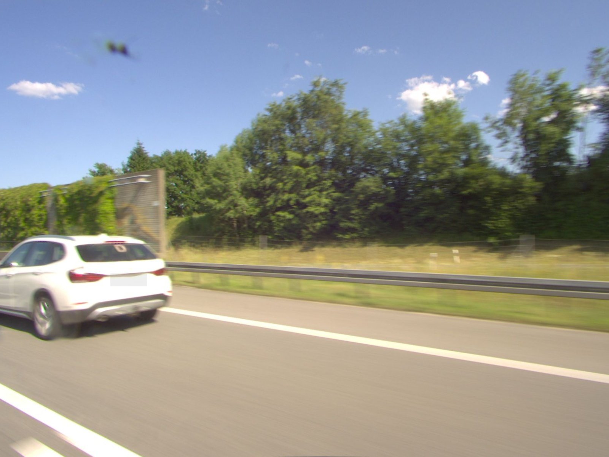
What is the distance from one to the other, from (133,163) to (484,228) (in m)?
56.1

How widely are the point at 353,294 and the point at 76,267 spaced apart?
241 inches

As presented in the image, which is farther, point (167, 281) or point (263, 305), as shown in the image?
point (263, 305)

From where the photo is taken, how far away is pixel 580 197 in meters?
26.8

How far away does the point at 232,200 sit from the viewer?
4395cm

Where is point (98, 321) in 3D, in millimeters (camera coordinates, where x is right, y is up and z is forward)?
(-2683, -1166, 4971)

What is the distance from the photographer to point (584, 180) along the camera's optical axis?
25561 millimetres

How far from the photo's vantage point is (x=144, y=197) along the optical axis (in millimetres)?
17093

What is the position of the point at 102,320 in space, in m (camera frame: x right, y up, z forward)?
(-2.61, -1.15, 4.93)

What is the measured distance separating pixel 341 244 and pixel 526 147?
18082 mm

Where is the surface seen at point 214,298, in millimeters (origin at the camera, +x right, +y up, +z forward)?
(-2295, -1720, 9613)

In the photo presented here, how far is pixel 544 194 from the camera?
1139 inches

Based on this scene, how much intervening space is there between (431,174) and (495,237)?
794 centimetres

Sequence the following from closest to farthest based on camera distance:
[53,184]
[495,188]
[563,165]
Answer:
[53,184] → [495,188] → [563,165]

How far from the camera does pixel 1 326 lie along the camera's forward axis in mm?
6511

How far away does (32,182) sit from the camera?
2332cm

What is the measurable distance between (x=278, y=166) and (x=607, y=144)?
2919cm

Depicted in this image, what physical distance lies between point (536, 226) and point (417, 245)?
9277 mm

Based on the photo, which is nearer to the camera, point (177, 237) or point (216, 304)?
point (216, 304)

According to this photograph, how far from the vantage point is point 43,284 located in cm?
576

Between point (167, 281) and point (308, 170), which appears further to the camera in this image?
point (308, 170)

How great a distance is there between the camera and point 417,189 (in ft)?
107

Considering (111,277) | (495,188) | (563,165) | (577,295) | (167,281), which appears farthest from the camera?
(563,165)
